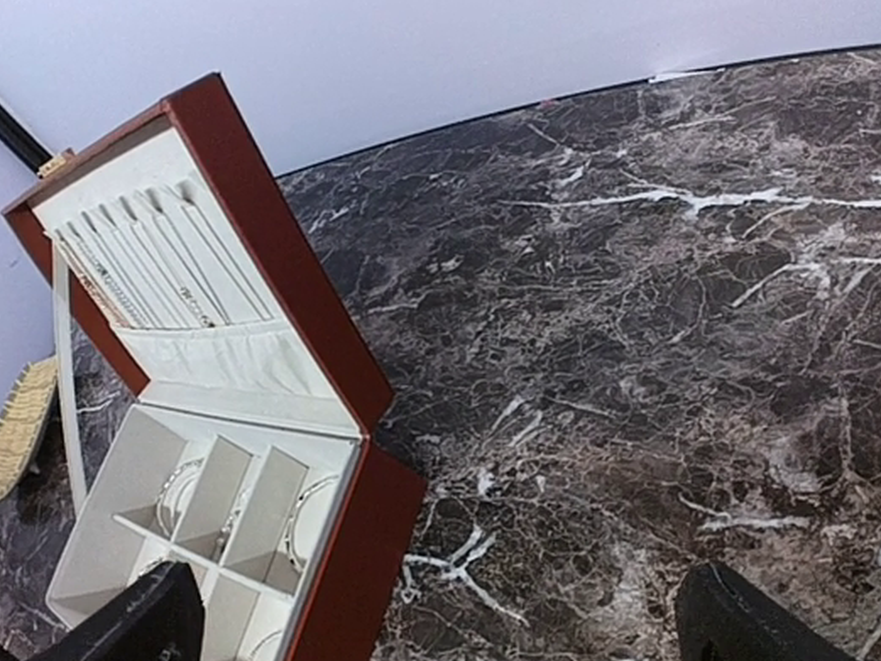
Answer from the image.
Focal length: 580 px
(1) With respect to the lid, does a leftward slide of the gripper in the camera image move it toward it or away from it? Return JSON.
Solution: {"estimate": "toward it"}
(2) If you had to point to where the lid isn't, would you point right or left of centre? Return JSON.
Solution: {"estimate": "right"}
